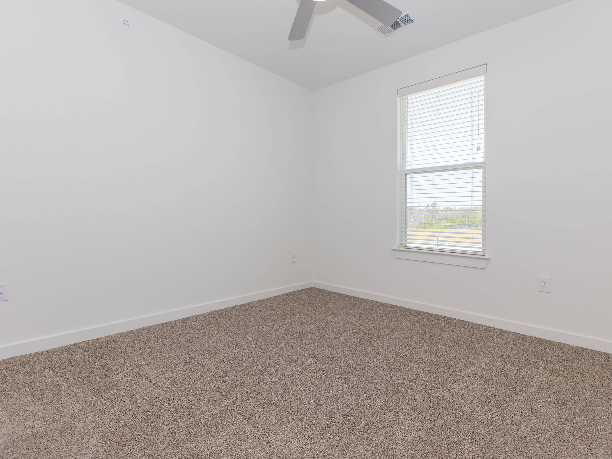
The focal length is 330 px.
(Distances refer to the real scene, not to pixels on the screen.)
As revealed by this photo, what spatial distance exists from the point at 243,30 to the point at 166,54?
0.68 m

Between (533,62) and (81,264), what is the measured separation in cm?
370

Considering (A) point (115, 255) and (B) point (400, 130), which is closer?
(A) point (115, 255)

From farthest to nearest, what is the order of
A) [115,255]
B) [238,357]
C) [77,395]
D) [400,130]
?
[400,130] → [115,255] → [238,357] → [77,395]

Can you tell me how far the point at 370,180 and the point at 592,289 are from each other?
2.07 meters

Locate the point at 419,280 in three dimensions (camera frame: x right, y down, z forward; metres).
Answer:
(1.12, 0.51, 3.19)

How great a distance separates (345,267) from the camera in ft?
12.6

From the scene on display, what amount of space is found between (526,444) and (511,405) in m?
0.29

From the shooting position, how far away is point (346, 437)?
1.34 meters

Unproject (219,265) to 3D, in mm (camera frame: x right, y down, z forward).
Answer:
(-841, 349, 3194)

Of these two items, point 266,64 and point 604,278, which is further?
point 266,64

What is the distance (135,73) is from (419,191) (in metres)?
2.70

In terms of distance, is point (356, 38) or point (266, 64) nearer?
point (356, 38)

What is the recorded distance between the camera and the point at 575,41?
230cm

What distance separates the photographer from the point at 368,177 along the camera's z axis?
3564mm

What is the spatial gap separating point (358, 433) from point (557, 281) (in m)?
2.03

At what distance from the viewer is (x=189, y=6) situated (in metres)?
2.50

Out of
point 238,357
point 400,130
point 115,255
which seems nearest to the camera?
point 238,357

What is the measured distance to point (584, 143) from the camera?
2285 mm

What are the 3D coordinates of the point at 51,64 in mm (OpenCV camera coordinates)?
(-1709, -1106, 2215)

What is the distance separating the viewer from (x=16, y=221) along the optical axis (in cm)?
211

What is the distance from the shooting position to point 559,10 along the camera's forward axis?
2.35 metres

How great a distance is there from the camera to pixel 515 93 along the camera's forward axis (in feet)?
8.44
